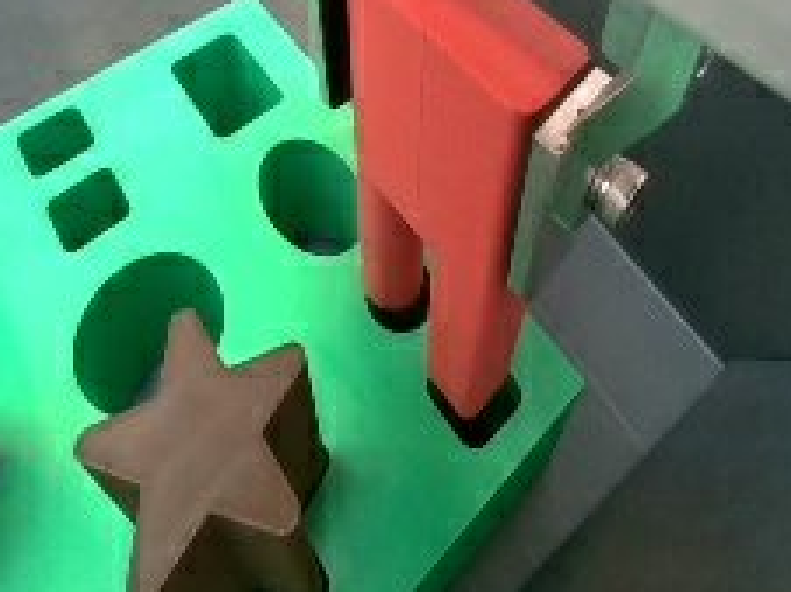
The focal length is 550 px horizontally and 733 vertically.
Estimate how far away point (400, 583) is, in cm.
15.8
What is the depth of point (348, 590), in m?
0.157
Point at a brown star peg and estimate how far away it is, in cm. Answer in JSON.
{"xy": [208, 485], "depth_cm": 11.9}
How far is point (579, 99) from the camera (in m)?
0.105
